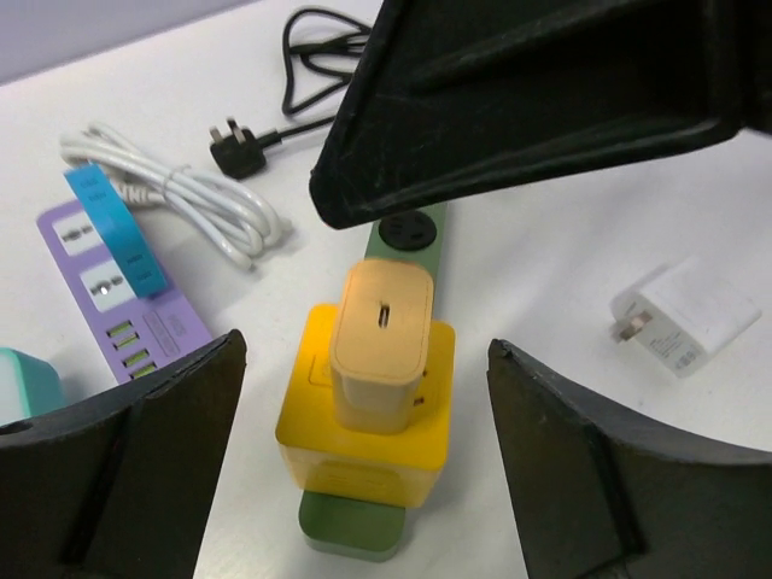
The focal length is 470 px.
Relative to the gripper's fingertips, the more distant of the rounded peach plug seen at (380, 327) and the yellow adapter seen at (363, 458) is the yellow adapter.
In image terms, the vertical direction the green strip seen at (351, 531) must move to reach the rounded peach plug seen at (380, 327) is up.
